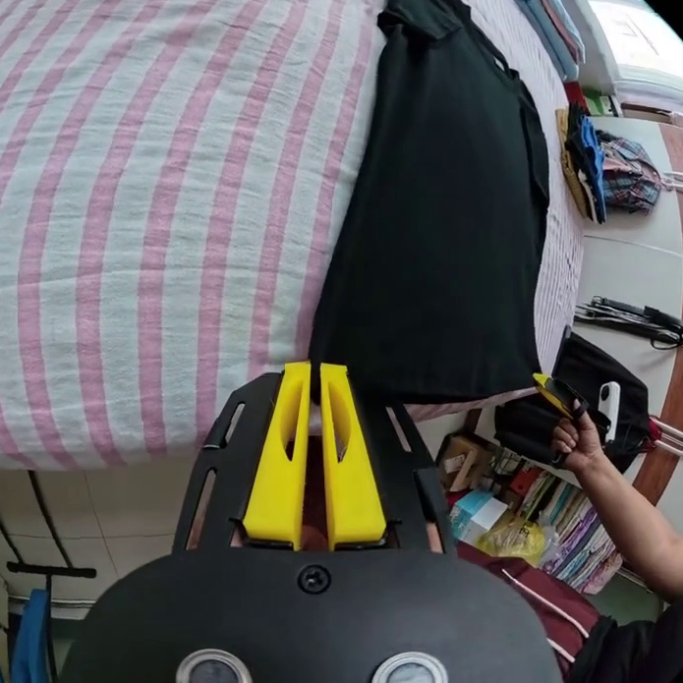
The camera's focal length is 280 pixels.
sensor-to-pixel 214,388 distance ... 0.166 meters
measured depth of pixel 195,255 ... 0.143 meters
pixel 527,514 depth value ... 1.400 meters
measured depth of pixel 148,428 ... 0.144 meters
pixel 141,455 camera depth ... 0.149 meters
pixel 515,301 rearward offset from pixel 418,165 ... 0.196 meters
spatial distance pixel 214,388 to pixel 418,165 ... 0.266 meters
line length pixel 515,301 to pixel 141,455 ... 0.547 meters
